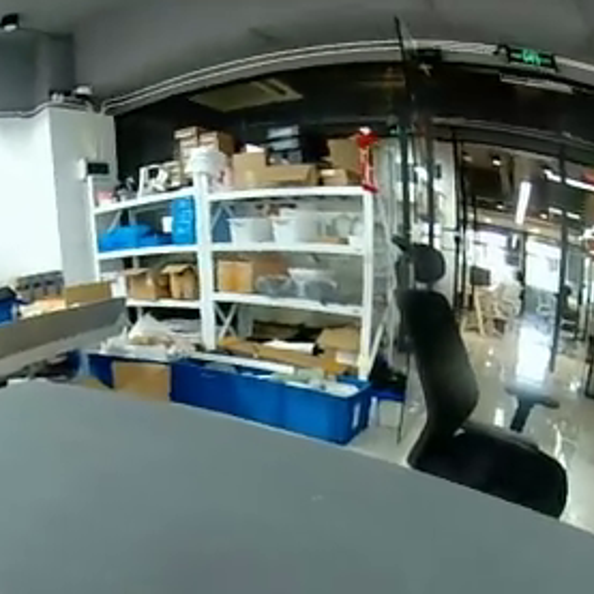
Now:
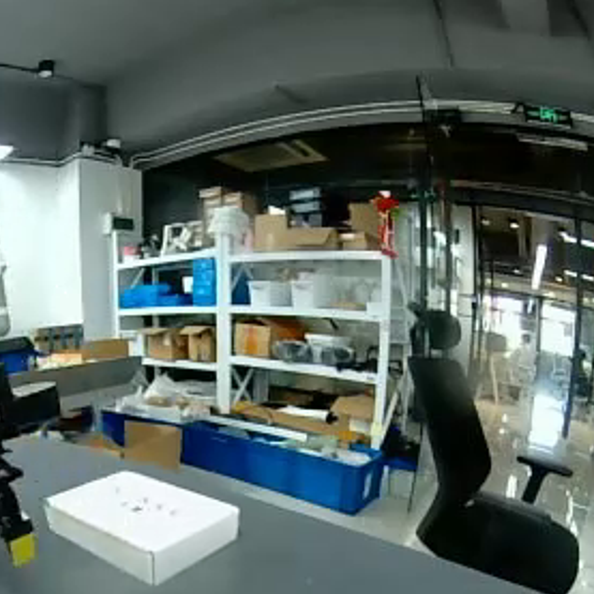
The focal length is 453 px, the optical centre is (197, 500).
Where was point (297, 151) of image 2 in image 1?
[272, 89]
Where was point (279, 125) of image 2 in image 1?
[254, 65]
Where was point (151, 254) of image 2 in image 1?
[127, 196]
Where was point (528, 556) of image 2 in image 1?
[517, 481]
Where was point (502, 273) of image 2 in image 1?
[485, 208]
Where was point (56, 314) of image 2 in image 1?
[35, 261]
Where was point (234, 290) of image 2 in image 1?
[214, 228]
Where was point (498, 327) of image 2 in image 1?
[482, 260]
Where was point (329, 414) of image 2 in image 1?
[315, 347]
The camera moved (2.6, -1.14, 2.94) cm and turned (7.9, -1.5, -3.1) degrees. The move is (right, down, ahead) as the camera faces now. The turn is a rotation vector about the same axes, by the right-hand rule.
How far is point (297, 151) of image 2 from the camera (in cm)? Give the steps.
Same point in image 1: (272, 89)
Lens distortion: too large to triangulate
Estimated depth ≈ 306.7 cm
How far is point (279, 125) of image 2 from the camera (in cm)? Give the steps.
Same point in image 1: (254, 65)
Lens distortion: too large to triangulate
Estimated depth ≈ 251.5 cm
